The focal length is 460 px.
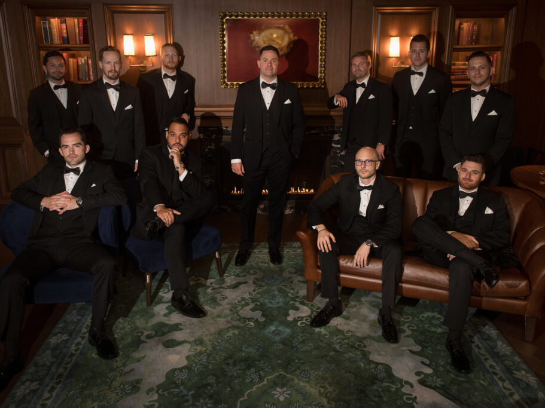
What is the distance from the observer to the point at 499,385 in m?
2.62

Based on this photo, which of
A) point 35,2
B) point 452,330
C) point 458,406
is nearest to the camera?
point 458,406

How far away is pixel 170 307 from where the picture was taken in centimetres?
345

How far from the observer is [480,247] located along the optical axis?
318cm

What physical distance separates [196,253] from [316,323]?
1.10m

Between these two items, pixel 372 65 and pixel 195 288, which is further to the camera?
pixel 372 65

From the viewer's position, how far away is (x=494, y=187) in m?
3.52

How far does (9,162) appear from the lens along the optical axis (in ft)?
18.1

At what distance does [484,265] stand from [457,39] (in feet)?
11.9

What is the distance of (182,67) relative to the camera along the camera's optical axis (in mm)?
5311

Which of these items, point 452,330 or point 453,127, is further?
point 453,127

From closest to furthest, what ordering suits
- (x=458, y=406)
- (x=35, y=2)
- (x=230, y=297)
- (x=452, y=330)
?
(x=458, y=406) < (x=452, y=330) < (x=230, y=297) < (x=35, y=2)

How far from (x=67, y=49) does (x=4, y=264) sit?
2641mm

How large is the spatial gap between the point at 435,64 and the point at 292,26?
1.72m

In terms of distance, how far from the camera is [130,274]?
401 cm

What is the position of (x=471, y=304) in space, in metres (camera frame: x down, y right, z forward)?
(0.69, 1.36, 3.10)

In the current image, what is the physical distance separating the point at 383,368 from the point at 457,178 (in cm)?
201

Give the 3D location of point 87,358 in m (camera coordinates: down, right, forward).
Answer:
(0.97, -1.16, 2.87)

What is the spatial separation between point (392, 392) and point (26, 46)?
5232 mm

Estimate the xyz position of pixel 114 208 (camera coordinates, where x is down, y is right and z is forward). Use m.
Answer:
(0.03, -1.14, 3.31)

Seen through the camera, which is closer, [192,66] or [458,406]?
[458,406]

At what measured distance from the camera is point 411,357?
2.86 m

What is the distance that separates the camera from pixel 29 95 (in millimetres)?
5345
